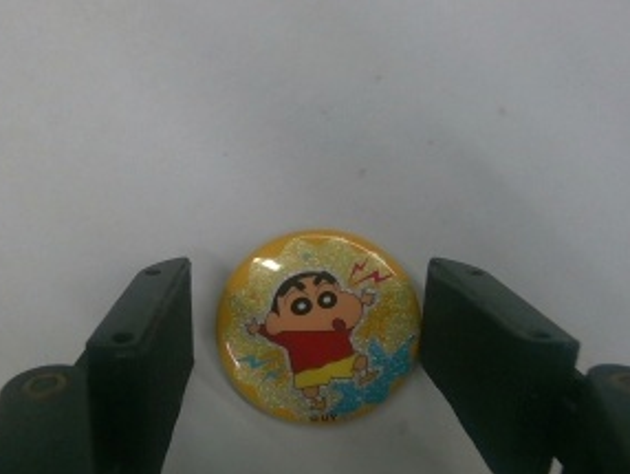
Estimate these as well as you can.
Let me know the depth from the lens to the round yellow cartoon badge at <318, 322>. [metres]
0.100 metres
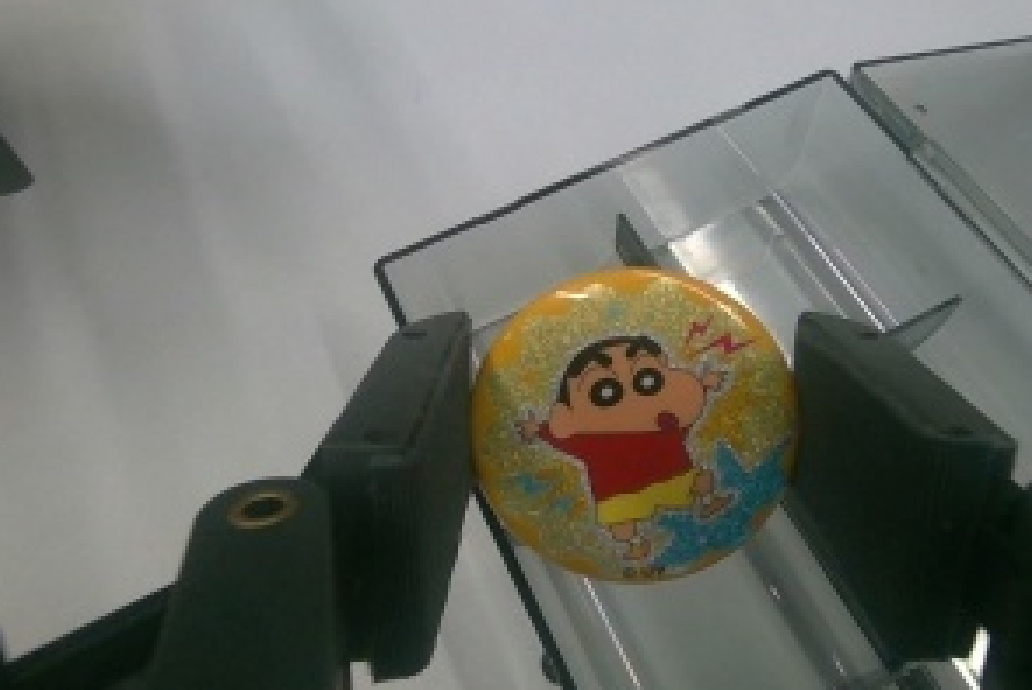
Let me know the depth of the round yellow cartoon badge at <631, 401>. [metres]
0.083 metres
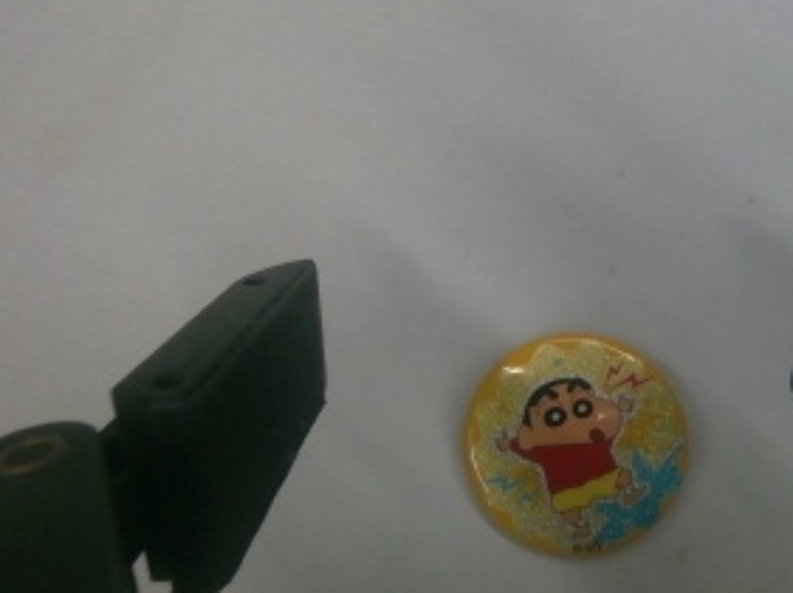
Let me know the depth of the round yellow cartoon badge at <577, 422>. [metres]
0.118 metres
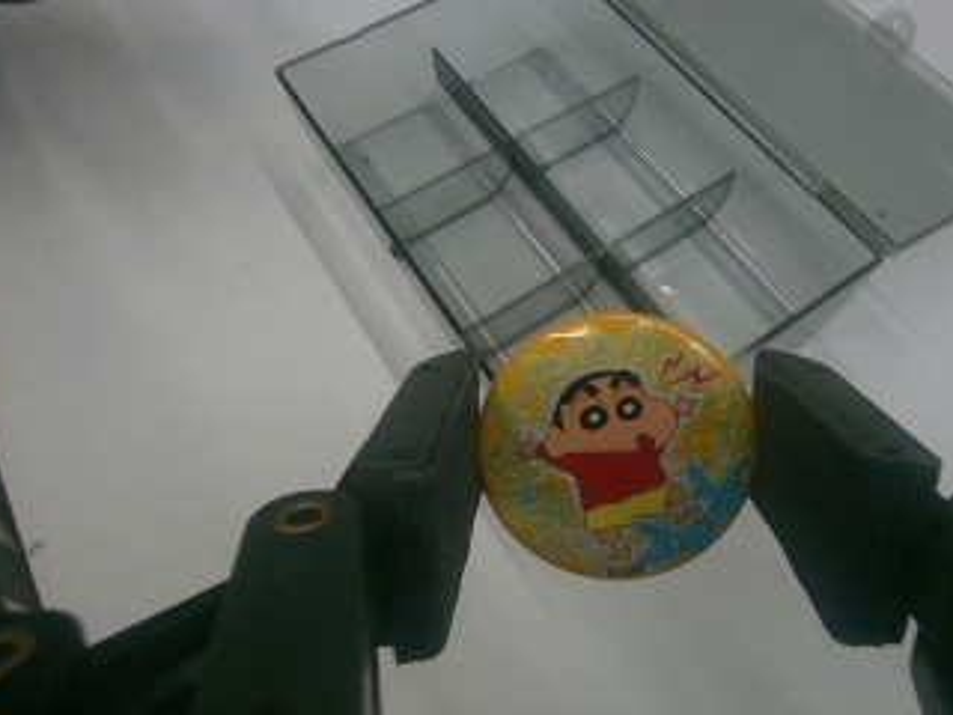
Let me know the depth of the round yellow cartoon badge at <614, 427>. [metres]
0.083 metres
